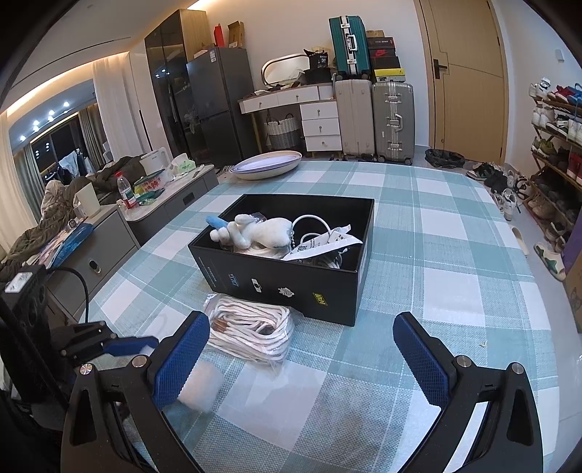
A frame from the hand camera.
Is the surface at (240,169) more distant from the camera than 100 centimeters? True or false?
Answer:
false
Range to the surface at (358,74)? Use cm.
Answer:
137.6 centimeters
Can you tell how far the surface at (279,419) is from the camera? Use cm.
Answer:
14.2 centimeters
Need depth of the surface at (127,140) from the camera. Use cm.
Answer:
234.6 centimeters
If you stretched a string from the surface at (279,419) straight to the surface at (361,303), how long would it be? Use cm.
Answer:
13.9 centimeters
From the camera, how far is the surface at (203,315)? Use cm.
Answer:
10.2 centimeters
